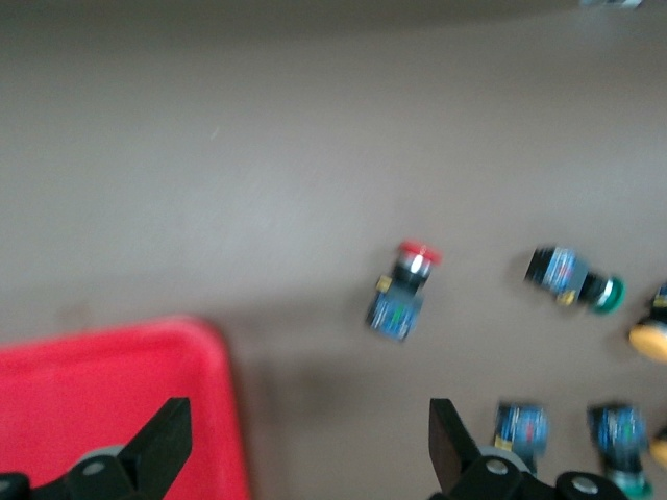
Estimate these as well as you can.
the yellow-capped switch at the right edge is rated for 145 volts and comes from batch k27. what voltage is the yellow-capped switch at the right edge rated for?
it's rated for 145 volts.
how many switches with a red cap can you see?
there's one switch with a red cap.
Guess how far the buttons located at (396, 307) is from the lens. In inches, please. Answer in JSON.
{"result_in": 13.3}
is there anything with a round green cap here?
yes, there's a switch with a green cap on the right.
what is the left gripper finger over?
the red tray
